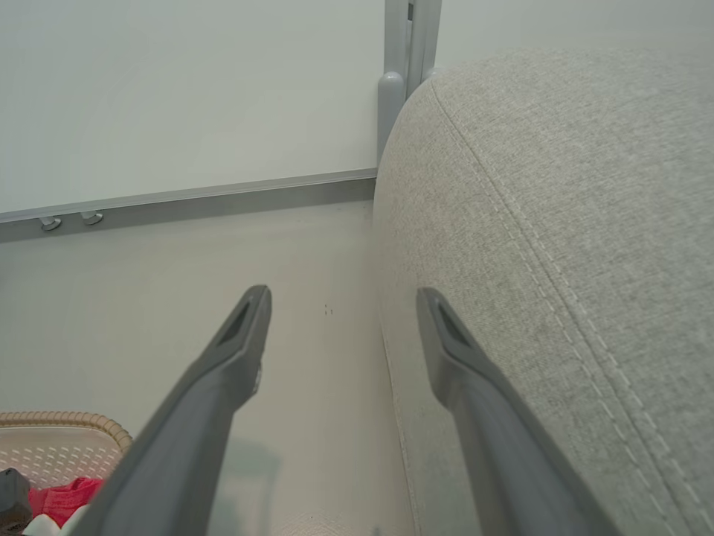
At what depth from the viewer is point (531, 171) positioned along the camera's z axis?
0.573 ft

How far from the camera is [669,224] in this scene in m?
0.133

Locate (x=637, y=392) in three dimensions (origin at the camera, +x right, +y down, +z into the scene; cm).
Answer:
(8.1, 3.6, 10.9)

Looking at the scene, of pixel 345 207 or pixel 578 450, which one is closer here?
pixel 578 450

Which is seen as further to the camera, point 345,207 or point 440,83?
point 345,207

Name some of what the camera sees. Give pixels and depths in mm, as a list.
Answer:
- pale wall (115,97): 491 mm

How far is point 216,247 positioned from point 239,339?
1.870 feet

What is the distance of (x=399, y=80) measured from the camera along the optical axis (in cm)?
52.9

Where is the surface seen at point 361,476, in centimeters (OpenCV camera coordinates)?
(0.5, 21.6, 37.5)

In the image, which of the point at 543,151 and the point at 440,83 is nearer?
the point at 543,151

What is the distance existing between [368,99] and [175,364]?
0.472 metres

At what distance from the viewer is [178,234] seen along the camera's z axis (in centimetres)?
64.3

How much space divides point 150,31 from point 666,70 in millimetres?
535

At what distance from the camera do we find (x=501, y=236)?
0.544 ft

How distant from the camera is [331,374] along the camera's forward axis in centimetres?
45.5

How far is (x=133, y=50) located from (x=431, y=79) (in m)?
0.413

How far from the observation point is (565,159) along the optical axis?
0.170 metres

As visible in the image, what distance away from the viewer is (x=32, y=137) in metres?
0.505
